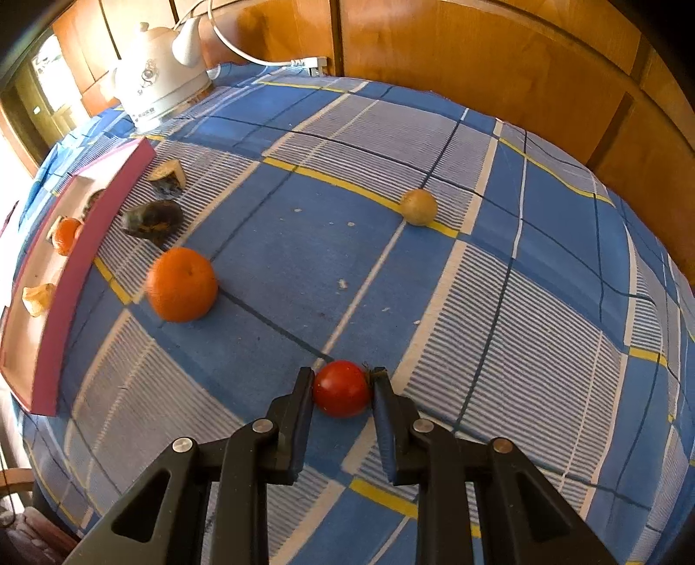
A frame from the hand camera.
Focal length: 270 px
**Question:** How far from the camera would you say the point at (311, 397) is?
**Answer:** 10.6 centimetres

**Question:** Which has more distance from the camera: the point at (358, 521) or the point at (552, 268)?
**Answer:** the point at (552, 268)

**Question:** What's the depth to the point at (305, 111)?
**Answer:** 23.0 centimetres

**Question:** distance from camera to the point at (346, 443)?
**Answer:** 11.5 centimetres

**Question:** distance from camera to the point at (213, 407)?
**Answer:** 12.2 centimetres

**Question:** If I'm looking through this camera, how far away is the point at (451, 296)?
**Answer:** 14.3 centimetres

